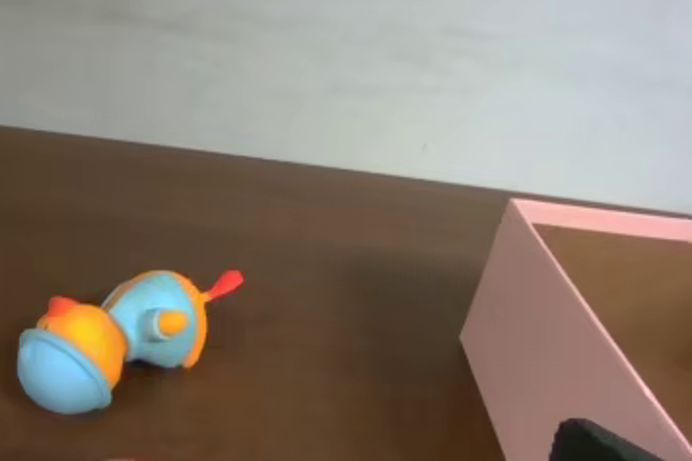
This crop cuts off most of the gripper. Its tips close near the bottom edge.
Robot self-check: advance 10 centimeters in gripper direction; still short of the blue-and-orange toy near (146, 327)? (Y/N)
Y
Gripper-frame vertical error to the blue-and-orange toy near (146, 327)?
The gripper should go 117 millimeters down.
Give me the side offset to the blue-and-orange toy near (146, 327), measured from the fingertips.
Close to 55 millimeters left.
